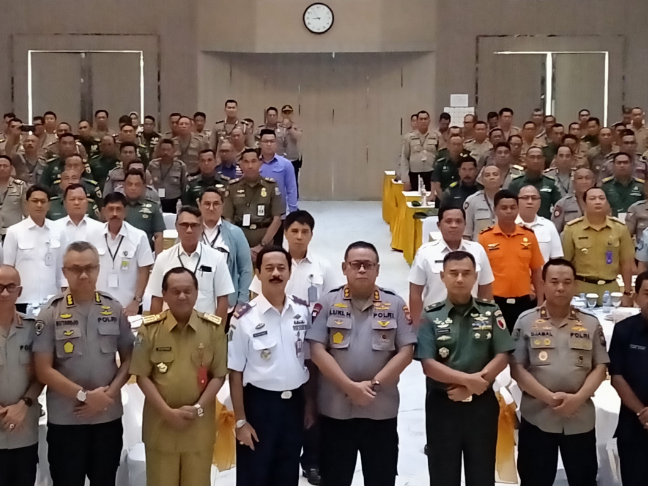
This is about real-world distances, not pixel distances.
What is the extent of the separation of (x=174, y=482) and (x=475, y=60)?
49.2 feet

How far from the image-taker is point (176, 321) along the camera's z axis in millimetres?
5243

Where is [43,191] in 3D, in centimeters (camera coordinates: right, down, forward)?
(-192, -35, 757)

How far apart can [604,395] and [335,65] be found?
1442cm

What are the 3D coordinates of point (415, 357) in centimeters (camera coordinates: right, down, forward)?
(44, 55, 530)

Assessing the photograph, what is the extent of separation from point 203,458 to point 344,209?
1383cm

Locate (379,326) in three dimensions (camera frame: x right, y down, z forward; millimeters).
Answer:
(269, 401, 5278)

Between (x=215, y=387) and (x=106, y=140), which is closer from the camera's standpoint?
(x=215, y=387)

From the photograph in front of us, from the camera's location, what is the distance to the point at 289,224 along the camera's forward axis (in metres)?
6.40

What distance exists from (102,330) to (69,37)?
48.6 feet

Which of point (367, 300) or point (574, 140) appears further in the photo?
point (574, 140)

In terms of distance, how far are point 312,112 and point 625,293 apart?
1298 cm

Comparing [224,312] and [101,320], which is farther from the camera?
[224,312]

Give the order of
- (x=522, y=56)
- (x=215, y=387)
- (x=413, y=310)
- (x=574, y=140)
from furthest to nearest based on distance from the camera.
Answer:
1. (x=522, y=56)
2. (x=574, y=140)
3. (x=413, y=310)
4. (x=215, y=387)

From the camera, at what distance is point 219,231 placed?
743 cm

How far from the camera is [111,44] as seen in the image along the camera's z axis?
19.2 m

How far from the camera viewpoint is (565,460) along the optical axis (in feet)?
17.5

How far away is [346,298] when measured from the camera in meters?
5.37

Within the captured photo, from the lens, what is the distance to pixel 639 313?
17.8ft

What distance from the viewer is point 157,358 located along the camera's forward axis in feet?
17.1

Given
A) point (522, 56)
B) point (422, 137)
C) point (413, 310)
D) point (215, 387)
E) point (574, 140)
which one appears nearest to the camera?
point (215, 387)

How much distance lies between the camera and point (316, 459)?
6687 mm

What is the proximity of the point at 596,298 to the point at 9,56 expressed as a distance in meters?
14.2
